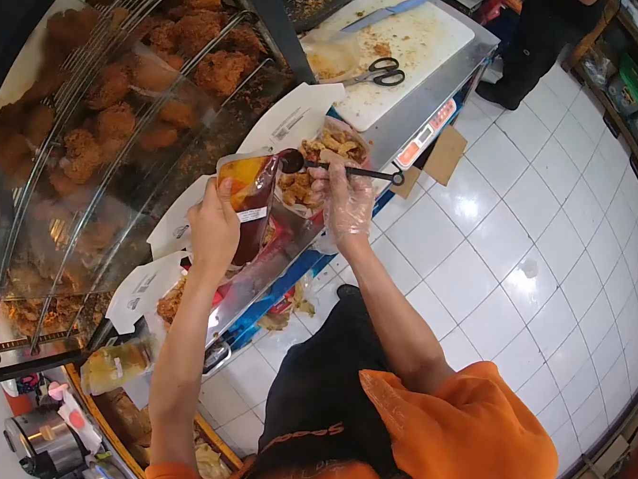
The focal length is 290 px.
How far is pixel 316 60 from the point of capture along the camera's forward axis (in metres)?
0.604

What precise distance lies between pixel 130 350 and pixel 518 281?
1.683 m

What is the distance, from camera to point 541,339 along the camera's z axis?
1.196m

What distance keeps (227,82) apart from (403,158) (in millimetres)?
609

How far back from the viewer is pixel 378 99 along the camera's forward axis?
57.0 centimetres

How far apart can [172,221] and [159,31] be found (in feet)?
1.107

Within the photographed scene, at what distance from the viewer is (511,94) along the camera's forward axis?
1225 mm

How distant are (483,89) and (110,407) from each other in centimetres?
294.4

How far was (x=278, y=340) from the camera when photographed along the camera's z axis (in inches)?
61.72

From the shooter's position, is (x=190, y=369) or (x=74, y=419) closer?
(x=190, y=369)

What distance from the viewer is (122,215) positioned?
1.463 ft

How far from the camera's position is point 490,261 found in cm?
129.7

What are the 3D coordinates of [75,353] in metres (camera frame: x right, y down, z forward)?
(-0.643, 0.305, 0.528)

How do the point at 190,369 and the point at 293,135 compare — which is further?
the point at 293,135

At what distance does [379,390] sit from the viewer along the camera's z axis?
0.309 metres

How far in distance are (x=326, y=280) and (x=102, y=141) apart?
1.219 metres

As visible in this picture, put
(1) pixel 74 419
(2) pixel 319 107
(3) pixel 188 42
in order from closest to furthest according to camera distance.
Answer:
1. (3) pixel 188 42
2. (2) pixel 319 107
3. (1) pixel 74 419

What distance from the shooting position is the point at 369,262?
1.393 feet

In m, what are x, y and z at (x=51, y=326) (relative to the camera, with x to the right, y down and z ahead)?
(-0.662, 0.217, 0.469)

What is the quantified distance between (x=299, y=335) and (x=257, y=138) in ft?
4.173

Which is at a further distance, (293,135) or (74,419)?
(74,419)

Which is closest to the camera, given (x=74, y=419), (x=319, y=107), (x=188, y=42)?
(x=188, y=42)

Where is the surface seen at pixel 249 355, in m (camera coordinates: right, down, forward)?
(-0.391, 0.668, 1.547)
